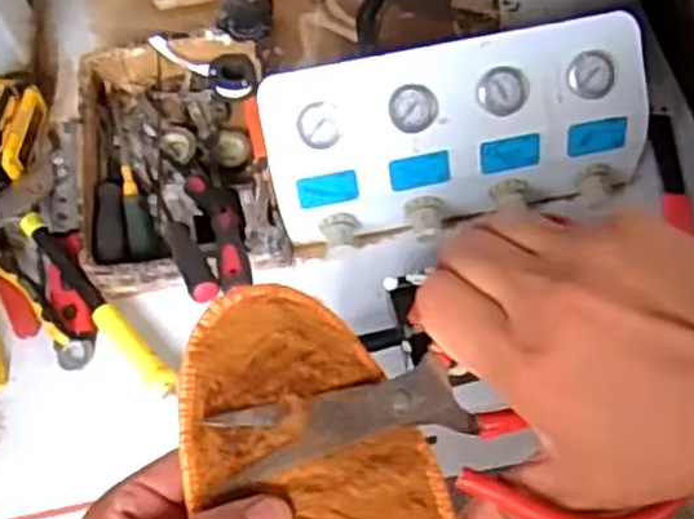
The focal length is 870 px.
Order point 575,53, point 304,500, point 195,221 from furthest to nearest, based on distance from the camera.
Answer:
point 195,221 → point 575,53 → point 304,500

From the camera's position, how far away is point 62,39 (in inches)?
43.87

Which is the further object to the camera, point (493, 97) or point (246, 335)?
point (493, 97)

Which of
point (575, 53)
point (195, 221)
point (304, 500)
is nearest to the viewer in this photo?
point (304, 500)

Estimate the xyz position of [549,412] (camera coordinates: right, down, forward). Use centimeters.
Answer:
(6.7, 5.0, 29.0)

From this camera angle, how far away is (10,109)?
3.264 feet

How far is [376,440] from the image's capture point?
308 mm

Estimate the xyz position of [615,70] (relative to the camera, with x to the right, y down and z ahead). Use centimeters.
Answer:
(26.8, -18.9, 85.5)

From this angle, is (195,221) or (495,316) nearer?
(495,316)

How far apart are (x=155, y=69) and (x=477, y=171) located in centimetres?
42.6

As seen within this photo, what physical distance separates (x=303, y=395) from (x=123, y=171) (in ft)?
2.438

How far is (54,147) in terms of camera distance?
1.035 metres

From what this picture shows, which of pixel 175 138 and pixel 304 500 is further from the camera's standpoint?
pixel 175 138

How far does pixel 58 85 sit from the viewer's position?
1.092m

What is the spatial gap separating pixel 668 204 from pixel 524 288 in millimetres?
731

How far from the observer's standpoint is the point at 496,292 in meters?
0.305

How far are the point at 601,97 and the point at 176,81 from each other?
50.2 cm

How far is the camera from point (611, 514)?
30.0 centimetres

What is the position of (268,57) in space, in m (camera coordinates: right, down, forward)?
(-0.101, -0.259, 1.096)

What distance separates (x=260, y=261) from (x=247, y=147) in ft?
0.485

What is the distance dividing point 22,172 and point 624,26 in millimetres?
690

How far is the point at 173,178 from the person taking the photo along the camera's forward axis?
0.995 meters

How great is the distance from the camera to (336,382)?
320 mm
